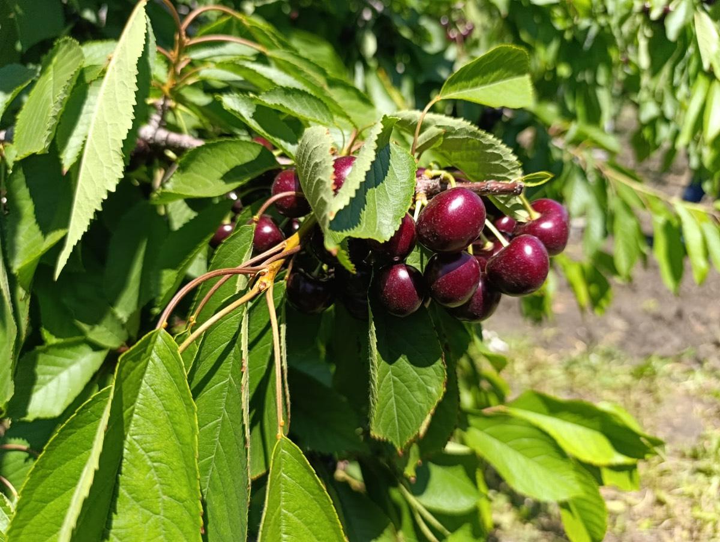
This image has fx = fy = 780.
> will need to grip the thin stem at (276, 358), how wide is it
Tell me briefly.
The thin stem at (276, 358) measures 0.2 cm across.
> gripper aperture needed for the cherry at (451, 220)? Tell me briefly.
The cherry at (451, 220) is roughly 2.4 cm across.
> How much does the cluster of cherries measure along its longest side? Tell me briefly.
Judging from the image, the cluster of cherries is about 11.8 cm long.
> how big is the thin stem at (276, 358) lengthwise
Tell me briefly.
The physical length of the thin stem at (276, 358) comes to roughly 5.2 cm.
